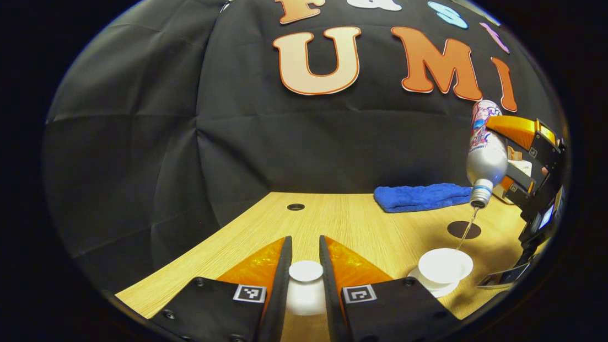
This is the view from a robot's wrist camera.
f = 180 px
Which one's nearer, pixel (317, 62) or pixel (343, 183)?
pixel (317, 62)
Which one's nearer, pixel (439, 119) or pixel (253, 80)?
pixel (439, 119)
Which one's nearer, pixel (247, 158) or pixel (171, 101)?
pixel (171, 101)
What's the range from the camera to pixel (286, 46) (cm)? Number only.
48.8
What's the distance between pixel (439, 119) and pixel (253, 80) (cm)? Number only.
68.8
